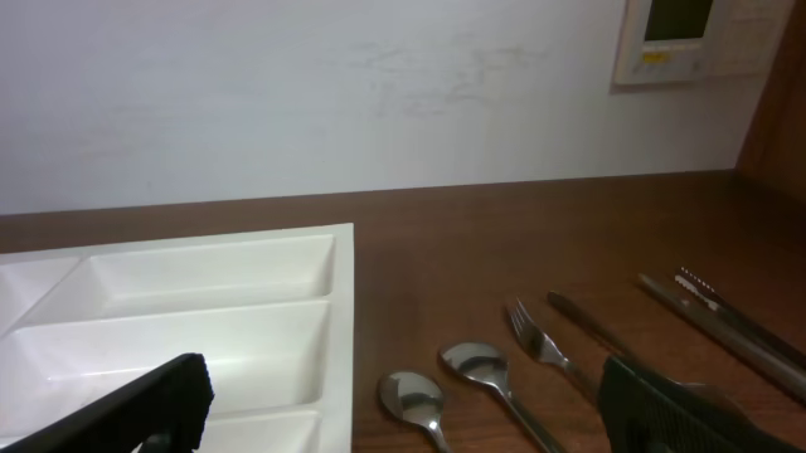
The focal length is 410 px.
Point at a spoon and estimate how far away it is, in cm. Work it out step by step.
Pixel: (409, 394)
Edge pixels: (410, 422), (438, 386)
Span in pixels = sqrt((438 - 410)^2 + (422 - 386)^2) = 46 px
Physical span: about 3.4 cm
Depth = focal length * physical span / span in pixels = 410 * 3.4 / 46 = 30.3 cm
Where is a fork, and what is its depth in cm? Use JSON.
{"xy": [535, 341], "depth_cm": 33.0}
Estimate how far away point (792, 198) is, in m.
0.543
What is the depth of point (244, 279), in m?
0.420
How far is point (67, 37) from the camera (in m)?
0.504
